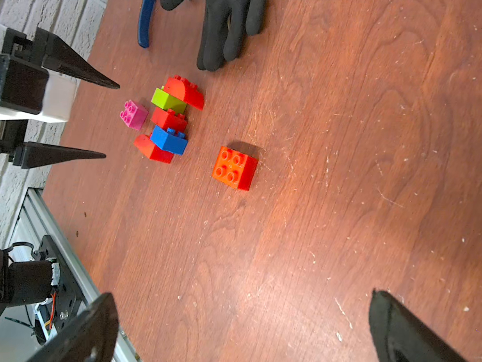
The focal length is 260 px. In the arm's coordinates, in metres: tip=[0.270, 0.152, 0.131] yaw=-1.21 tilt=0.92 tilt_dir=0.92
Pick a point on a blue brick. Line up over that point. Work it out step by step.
Blue brick: at (169, 140)
Spot straight below the gripper: (344, 273)
Offset right in the picture ≈ -0.183 m
Offset up in the picture ≈ 0.125 m
Picture right, in the arm's axes = (cos(yaw), sin(yaw)) = (cos(-1.21), sin(-1.21)) = (0.353, -0.936)
Picture up, in the arm's axes = (-sin(yaw), cos(yaw)) = (0.936, 0.353)
Move = offset right × picture right + offset up × picture up = -0.183 × (0.353, -0.936) + 0.125 × (0.936, 0.353) = (0.052, 0.215) m
New position = tip + move = (0.270, 0.152) + (0.052, 0.215) = (0.322, 0.367) m
Distance to move = √(0.052² + 0.215²) = 0.221 m
Lined up before moving (within 0.02 m)? 0.221 ≥ 0.02, so no
